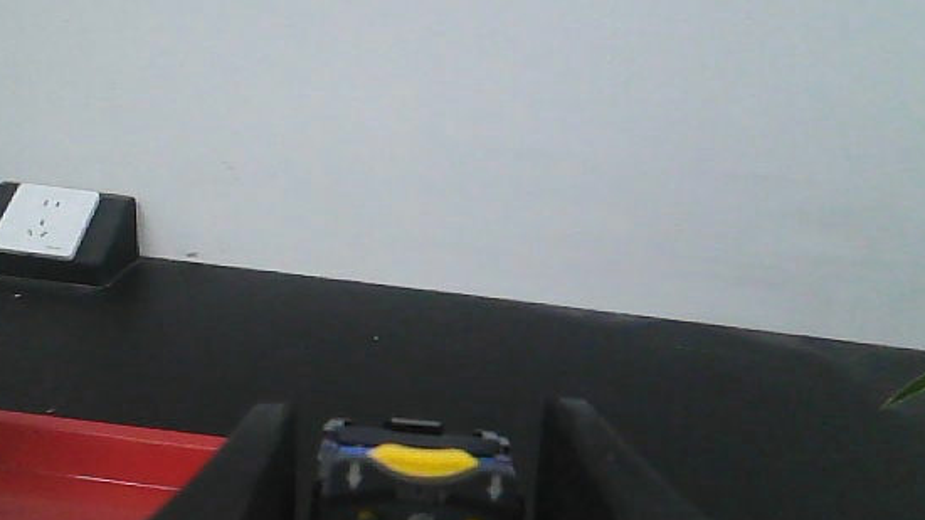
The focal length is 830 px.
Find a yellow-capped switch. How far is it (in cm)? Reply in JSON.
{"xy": [428, 463], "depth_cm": 10.7}
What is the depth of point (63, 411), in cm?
63.1
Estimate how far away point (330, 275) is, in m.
0.910
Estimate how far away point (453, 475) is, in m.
0.104
